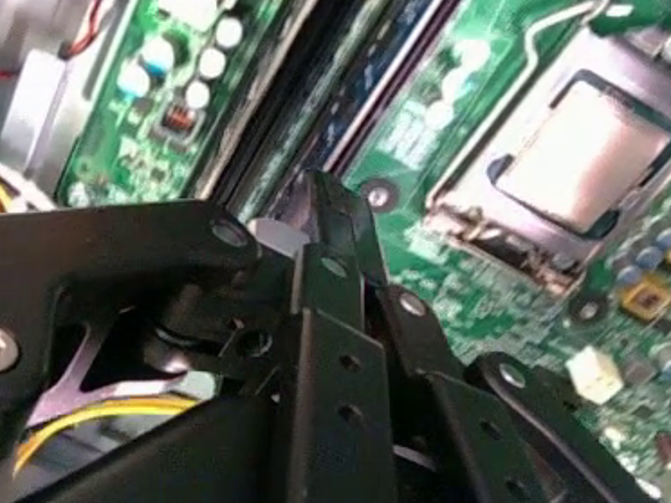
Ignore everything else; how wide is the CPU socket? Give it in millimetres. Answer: 65
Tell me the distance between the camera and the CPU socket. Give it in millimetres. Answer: 177
